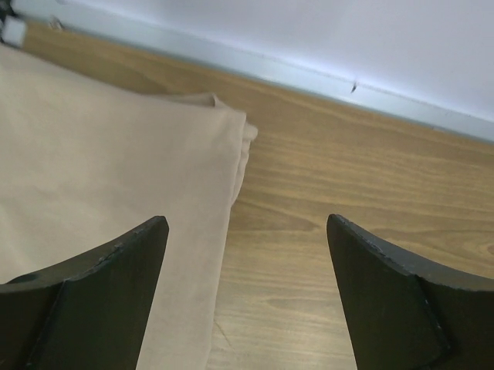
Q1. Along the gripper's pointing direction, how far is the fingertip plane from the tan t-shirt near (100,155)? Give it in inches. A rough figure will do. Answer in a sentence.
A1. Ignoring sideways offset, the tan t-shirt near (100,155) is ahead of the fingertips along the tool axis by 3 inches.

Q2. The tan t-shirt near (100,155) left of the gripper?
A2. yes

